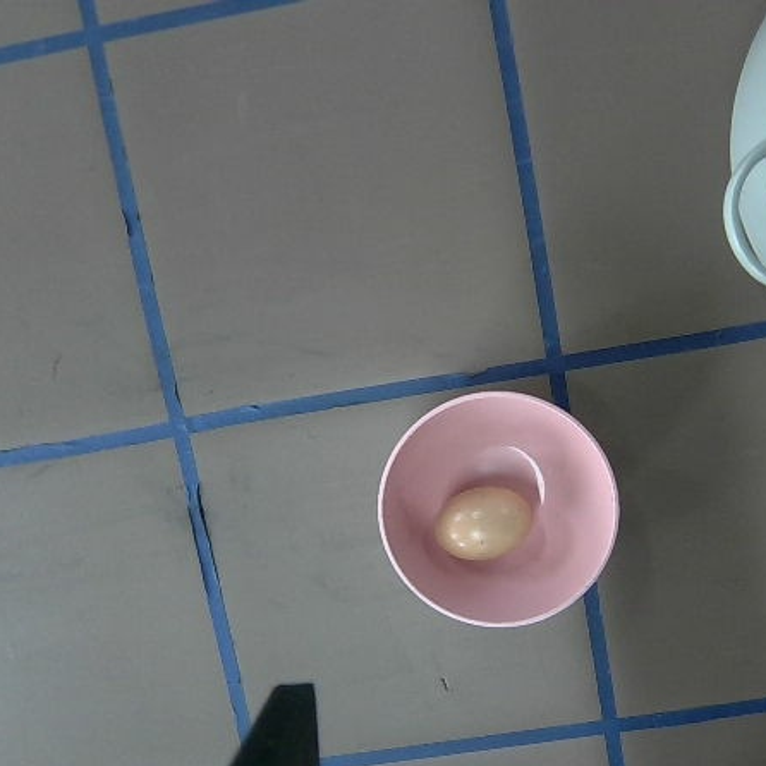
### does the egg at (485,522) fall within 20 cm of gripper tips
no

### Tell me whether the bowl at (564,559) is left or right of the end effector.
right

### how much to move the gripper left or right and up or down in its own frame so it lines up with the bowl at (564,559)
right by 0.030 m, then down by 0.061 m

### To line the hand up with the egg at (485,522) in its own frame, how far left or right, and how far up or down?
left by 0.017 m, then down by 0.038 m

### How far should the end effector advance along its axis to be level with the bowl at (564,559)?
0.307 m

